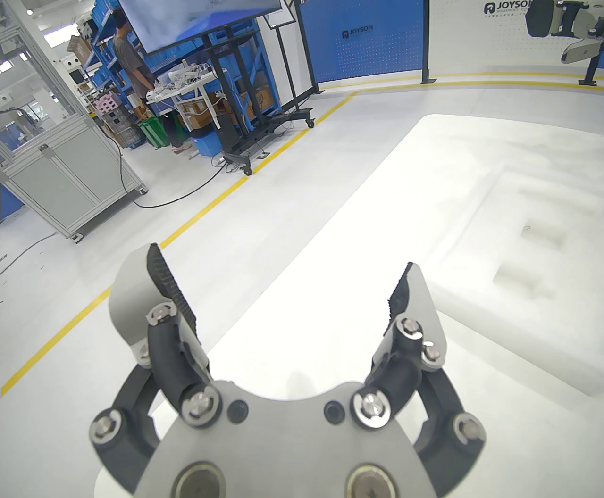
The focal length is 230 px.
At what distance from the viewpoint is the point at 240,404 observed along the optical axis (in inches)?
2.61

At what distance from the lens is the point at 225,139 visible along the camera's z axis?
206.6 cm

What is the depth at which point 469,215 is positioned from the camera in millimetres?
311

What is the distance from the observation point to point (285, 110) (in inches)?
114.82

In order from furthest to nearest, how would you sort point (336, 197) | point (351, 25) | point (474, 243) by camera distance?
point (351, 25), point (336, 197), point (474, 243)

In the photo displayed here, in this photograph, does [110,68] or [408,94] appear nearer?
[408,94]

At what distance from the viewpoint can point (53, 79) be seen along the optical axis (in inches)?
68.45

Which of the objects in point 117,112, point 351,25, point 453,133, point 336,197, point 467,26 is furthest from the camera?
point 117,112

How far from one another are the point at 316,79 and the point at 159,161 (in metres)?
2.569

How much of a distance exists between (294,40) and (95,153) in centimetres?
274.7

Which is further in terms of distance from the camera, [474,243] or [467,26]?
[467,26]

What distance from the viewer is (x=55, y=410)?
3.370 ft

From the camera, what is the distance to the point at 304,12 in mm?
2584

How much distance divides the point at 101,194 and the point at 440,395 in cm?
299.6

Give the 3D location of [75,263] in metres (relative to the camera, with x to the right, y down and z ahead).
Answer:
(-1.910, 0.097, 1.928)

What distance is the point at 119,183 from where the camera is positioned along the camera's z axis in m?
2.321

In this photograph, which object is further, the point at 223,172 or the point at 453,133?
the point at 223,172

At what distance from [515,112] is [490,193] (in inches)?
81.99

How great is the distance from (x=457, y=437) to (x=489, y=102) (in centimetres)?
267.8

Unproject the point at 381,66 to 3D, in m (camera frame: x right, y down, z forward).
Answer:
(1.108, -2.211, 2.548)

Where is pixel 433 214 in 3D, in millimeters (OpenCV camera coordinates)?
(240, -63, 366)

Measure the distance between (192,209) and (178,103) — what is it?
1.554 m

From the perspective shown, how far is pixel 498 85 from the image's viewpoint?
6.196 ft
